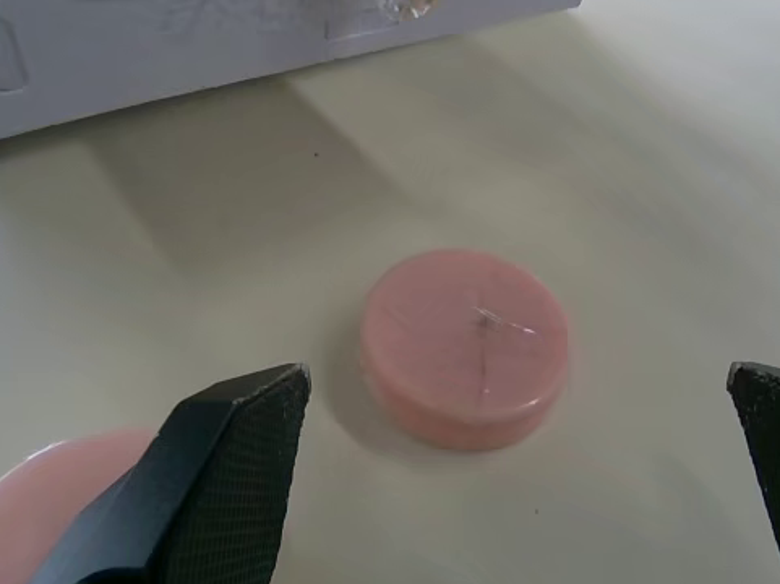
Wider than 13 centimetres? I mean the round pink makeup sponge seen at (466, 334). No
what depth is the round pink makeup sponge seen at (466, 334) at About 16.2 centimetres.
